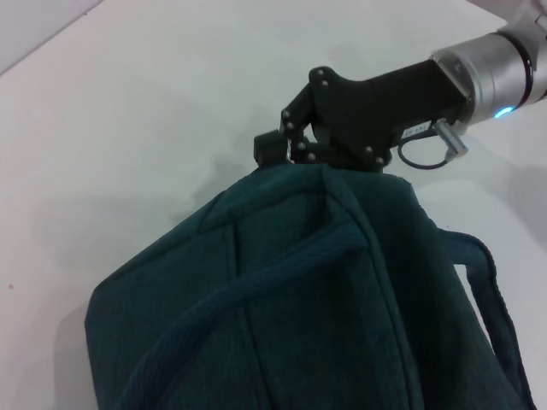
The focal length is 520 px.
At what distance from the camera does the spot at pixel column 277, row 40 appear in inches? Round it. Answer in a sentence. The range from the camera to the spot at pixel column 277, row 40 is 22 inches.
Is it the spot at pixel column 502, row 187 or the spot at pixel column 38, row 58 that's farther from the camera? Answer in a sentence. Comparing the spot at pixel column 38, row 58 and the spot at pixel column 502, row 187, the more distant object is the spot at pixel column 502, row 187.
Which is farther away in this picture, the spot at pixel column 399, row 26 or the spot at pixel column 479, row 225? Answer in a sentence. When the spot at pixel column 399, row 26 and the spot at pixel column 479, row 225 are compared by camera distance, the farther is the spot at pixel column 399, row 26.
